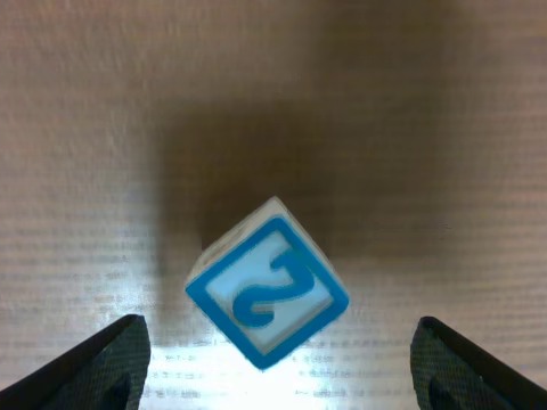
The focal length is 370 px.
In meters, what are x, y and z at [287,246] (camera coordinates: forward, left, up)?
(0.085, -0.003, -0.009)

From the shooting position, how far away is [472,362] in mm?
68

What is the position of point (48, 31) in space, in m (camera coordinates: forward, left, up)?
(0.106, 0.064, 0.050)

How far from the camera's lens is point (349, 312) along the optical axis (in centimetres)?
12.1

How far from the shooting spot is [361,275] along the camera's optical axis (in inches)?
4.70

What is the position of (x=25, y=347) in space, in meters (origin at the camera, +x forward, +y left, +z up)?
(0.119, 0.080, -0.046)

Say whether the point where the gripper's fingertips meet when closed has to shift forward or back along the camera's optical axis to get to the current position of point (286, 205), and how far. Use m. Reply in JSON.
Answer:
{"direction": "forward", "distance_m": 0.020}

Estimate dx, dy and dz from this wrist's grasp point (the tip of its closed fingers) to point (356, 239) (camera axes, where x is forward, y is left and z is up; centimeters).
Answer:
(2.2, -2.6, 2.3)

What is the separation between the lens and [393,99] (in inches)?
4.40

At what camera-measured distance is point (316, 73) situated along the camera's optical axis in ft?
0.36

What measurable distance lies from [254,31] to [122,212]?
6.7 cm

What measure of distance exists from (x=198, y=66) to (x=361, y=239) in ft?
0.24

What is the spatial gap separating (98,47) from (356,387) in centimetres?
13.5

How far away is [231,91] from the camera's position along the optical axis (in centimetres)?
11.0

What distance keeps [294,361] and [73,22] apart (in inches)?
4.88

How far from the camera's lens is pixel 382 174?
0.377 feet

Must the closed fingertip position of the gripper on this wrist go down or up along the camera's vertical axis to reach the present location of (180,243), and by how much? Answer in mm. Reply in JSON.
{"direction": "up", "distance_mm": 22}

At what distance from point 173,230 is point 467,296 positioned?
0.10 meters

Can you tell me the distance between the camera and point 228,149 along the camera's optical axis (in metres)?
0.11

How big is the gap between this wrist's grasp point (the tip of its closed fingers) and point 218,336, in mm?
33

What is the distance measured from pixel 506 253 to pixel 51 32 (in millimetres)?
155

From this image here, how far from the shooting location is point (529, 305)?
12.3 cm
